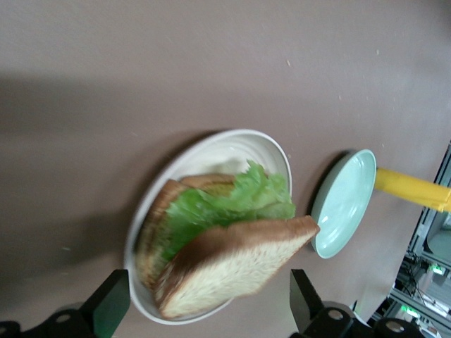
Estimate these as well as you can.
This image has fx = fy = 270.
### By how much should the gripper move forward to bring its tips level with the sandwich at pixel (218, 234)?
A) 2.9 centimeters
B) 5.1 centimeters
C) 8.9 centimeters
A)

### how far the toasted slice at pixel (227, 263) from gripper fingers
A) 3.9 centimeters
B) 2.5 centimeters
B)

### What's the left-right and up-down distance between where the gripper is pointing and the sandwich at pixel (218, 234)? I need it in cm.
0.4 centimeters right, 1.6 centimeters up

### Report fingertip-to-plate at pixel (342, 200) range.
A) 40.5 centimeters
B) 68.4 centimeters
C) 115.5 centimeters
A)

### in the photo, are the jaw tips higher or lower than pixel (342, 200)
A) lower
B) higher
A)

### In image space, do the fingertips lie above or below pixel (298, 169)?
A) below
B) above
A)

